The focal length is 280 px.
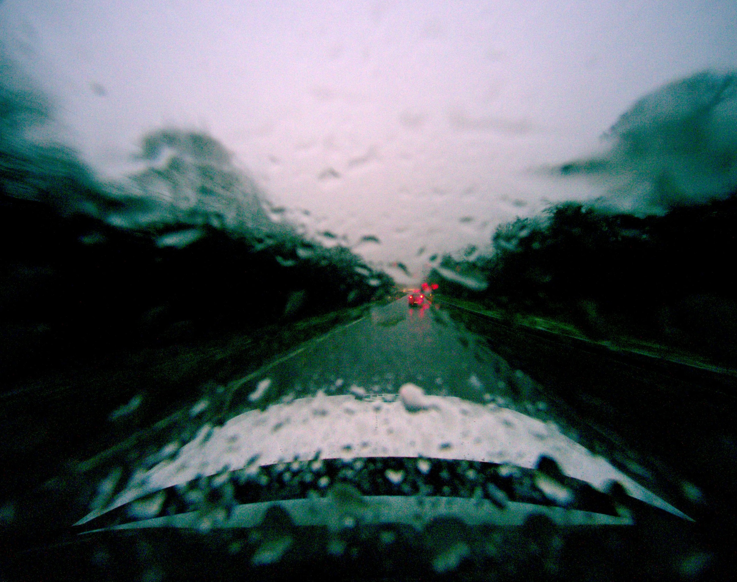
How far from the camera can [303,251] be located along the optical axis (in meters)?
25.3

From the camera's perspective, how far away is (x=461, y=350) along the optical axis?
7555mm

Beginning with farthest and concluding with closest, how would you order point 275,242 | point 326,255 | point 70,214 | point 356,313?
point 326,255 > point 356,313 > point 275,242 > point 70,214

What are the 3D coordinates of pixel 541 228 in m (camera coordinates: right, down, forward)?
(16.37, -5.81, 26.83)

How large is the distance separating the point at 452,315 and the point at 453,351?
398 inches

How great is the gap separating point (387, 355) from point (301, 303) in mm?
19324

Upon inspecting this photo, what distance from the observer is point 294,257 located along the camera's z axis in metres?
24.7

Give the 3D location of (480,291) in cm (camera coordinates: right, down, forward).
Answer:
(1819, 43, 4720)

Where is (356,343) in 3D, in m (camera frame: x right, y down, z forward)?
(-0.55, 1.69, 8.70)

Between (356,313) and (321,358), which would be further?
(356,313)

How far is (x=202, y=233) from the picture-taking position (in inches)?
592

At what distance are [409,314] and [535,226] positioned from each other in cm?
1449

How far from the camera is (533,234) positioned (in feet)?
84.0

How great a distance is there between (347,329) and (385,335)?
2560 millimetres

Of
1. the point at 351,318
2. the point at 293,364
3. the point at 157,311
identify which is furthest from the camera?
the point at 351,318

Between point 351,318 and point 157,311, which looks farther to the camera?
point 351,318

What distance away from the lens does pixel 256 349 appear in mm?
8044

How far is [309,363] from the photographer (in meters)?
6.46

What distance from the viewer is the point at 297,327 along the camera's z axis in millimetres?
13682

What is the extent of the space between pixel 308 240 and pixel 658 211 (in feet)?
98.1

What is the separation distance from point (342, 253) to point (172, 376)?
102 feet

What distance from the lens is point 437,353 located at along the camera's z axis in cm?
726

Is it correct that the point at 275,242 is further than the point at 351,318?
Yes
